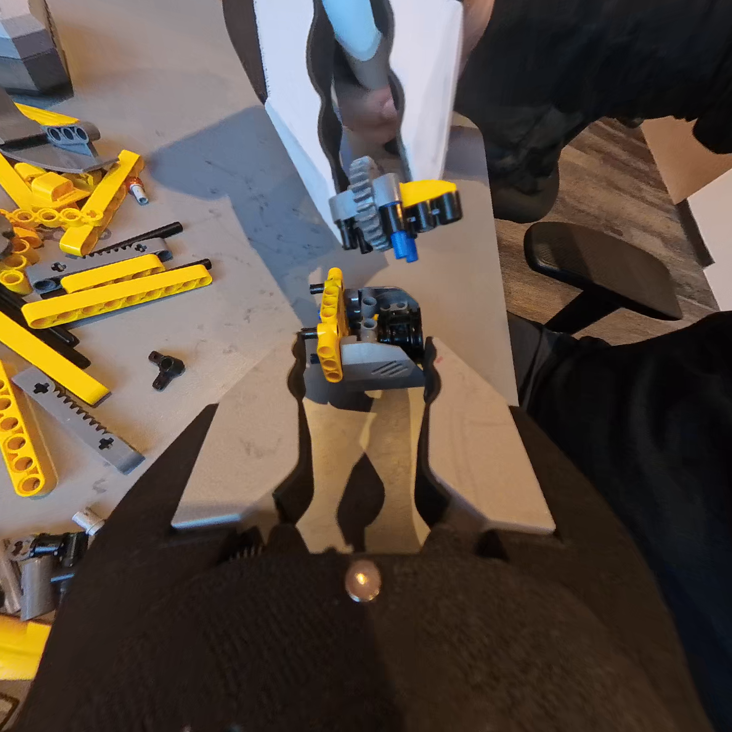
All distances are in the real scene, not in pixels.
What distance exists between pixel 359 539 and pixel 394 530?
0.059ft

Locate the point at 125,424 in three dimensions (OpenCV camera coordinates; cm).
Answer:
(-10.0, 2.4, 12.8)

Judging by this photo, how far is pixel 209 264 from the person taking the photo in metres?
0.163

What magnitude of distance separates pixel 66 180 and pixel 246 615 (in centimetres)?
20.1

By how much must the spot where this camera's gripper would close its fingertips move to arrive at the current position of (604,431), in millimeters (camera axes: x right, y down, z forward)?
(181, 65, 81)

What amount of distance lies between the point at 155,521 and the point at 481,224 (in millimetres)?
286

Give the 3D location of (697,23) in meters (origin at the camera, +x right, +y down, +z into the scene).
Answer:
(0.208, -0.215, 0.193)

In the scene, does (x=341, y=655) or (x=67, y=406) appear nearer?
(x=341, y=655)

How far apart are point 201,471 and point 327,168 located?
4.15 inches

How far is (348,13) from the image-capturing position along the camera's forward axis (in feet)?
0.416

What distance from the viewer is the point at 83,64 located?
186 millimetres

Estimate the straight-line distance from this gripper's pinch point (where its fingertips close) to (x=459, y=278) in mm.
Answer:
114

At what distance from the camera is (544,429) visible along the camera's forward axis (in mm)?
278

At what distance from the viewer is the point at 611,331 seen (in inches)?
54.78

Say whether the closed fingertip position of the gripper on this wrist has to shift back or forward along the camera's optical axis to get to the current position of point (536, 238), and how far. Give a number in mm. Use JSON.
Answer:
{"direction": "forward", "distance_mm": 204}

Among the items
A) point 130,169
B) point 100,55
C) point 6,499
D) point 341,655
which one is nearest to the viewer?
point 341,655

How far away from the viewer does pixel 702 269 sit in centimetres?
204.2

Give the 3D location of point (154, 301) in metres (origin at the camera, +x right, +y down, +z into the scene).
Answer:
(-0.103, -0.031, 0.150)

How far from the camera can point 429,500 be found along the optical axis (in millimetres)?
73

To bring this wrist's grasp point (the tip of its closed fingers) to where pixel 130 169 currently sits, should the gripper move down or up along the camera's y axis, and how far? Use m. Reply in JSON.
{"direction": "up", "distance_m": 0.090}

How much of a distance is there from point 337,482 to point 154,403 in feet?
0.292

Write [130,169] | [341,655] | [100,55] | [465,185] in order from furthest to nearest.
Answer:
1. [465,185]
2. [100,55]
3. [130,169]
4. [341,655]

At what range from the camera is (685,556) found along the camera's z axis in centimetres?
18.1

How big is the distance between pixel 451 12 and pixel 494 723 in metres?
0.163

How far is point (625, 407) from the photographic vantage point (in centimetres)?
23.0

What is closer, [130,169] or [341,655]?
[341,655]

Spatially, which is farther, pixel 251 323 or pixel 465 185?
pixel 465 185
